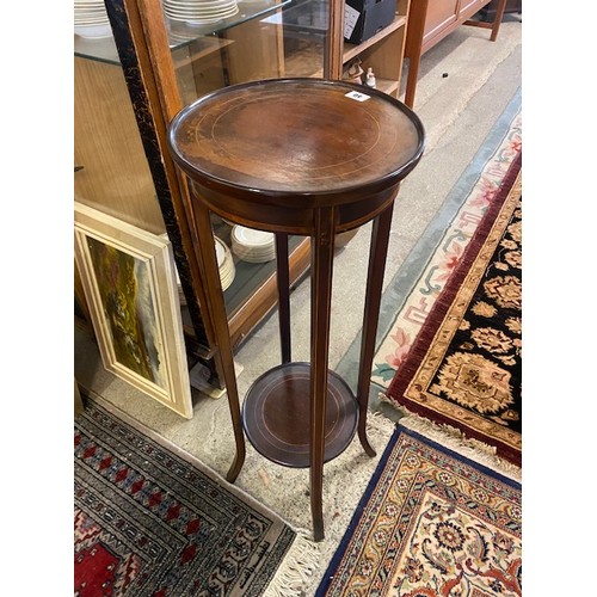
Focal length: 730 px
[INFO] width of the tapered stand leg at [320, 356]: 0.03m.
[INFO] lens-to-tapered stand leg at [320, 356] distance: 1.47m.
